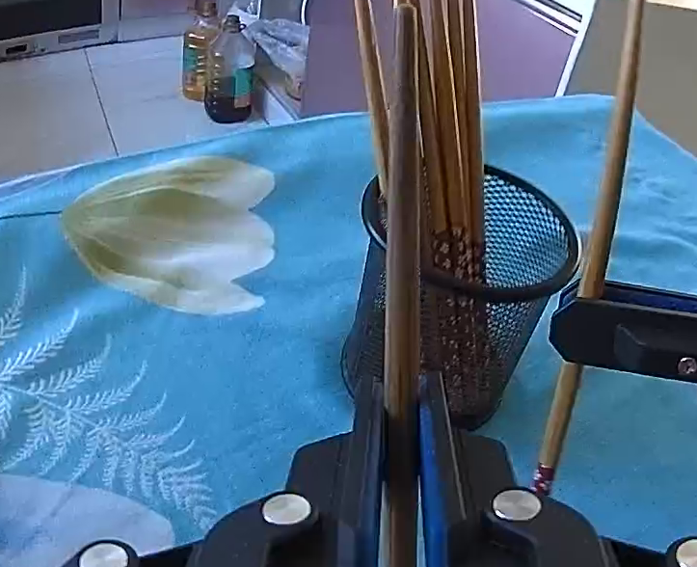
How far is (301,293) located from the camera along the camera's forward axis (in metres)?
0.315

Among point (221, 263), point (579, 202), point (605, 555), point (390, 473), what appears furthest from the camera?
point (579, 202)

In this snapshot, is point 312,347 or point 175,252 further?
point 175,252

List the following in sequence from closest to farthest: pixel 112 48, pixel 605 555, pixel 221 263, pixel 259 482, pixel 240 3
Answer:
pixel 605 555 → pixel 259 482 → pixel 221 263 → pixel 240 3 → pixel 112 48

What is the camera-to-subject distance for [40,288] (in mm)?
282

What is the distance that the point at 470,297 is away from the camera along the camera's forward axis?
199 millimetres

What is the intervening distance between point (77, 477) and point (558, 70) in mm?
805

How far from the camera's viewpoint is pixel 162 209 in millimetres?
332

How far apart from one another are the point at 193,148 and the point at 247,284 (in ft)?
0.369

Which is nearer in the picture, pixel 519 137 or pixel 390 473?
pixel 390 473

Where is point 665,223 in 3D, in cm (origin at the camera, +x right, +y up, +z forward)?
(25.0, 4.5, 42.2)

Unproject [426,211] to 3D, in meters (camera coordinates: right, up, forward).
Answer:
(0.032, 0.030, 0.242)

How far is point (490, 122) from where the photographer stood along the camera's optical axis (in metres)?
0.470

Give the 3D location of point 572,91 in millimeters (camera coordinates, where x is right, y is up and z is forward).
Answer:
(325, 279, 792)

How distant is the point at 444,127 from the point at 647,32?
0.757 meters

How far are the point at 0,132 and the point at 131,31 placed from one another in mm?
811

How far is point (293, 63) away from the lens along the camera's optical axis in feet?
5.303

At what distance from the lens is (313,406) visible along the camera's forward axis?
10.47 inches

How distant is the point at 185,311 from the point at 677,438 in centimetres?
26.4

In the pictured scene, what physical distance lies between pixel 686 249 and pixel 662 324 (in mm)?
318

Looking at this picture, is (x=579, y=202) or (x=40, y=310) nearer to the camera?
(x=40, y=310)

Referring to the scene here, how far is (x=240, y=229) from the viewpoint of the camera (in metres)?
0.343

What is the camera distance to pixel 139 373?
26.2cm
